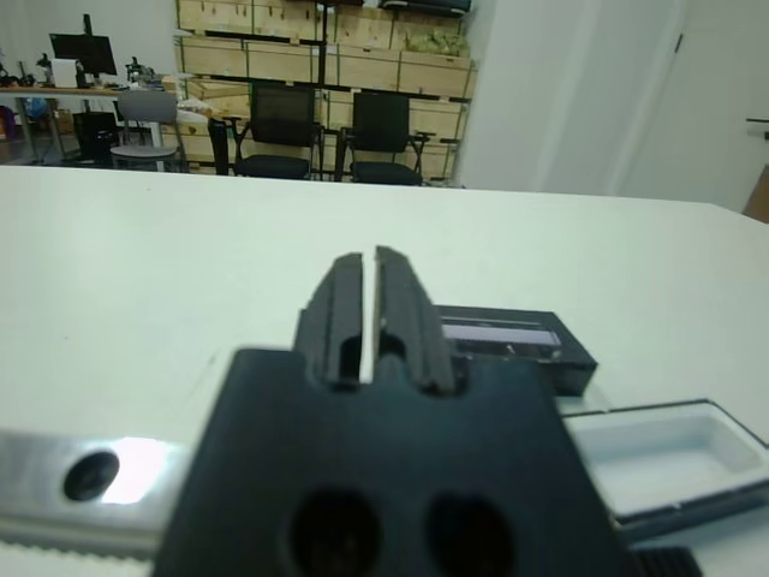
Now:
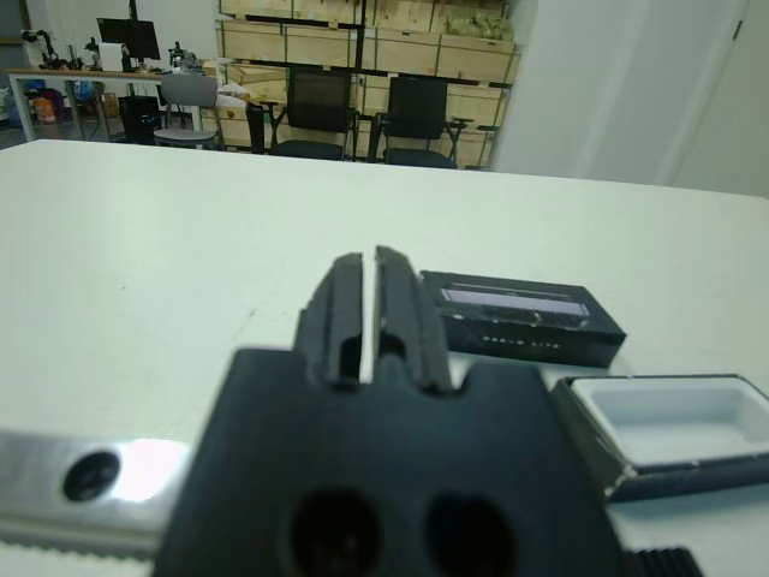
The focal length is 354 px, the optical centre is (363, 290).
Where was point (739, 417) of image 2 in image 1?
[713, 444]
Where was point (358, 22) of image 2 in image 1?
[320, 38]
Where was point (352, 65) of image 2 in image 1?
[315, 80]
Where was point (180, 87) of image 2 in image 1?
[138, 103]
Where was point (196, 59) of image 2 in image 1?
[155, 74]
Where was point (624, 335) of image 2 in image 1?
[596, 364]
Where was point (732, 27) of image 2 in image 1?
[673, 40]
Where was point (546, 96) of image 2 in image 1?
[503, 110]
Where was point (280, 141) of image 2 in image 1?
[245, 156]
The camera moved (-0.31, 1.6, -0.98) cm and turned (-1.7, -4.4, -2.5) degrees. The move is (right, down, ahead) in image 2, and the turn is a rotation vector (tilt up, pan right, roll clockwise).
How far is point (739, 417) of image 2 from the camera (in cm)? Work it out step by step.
Same point in image 1: (713, 444)
Lens distortion: too large to triangulate
Depth by eye ≈ 16.9 cm
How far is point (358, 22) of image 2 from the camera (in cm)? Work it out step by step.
Same point in image 1: (320, 38)
Lens distortion: small
Corrected for the turn = (320, 38) rotated by (1.7, 4.4, 2.5) degrees = (358, 22)
Parallax in x = 358 − 358 = 0 px, too small to triangulate
Depth by eye ≈ 252.4 cm
